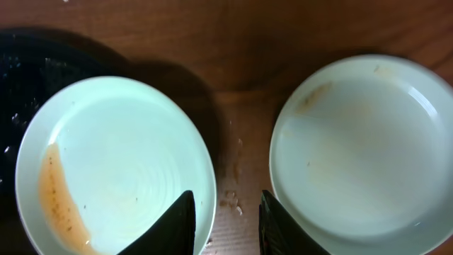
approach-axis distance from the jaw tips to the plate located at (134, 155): 0.113 m
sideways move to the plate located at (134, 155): left by 0.085 m
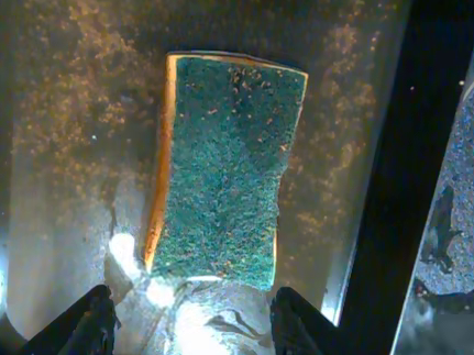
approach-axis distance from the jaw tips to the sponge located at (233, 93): 0.059 m
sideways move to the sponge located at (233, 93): right by 0.015 m
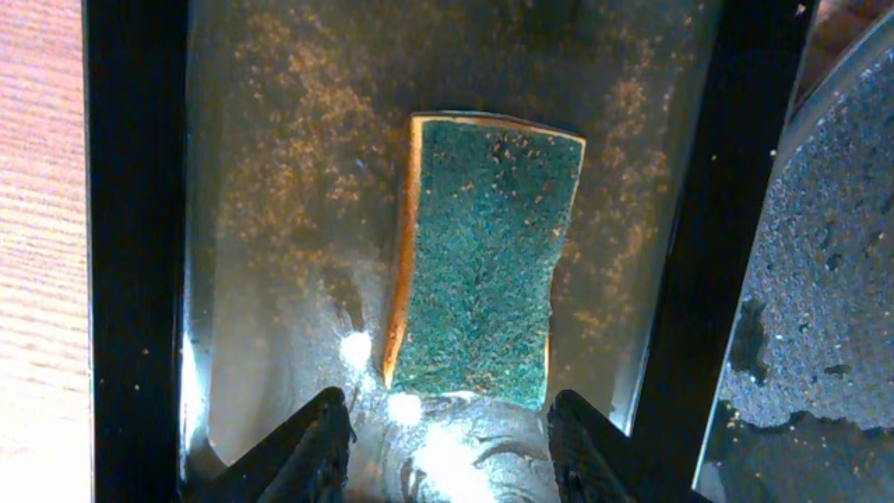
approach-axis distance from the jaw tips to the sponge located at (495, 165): 0.060 m
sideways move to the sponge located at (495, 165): right by 0.014 m
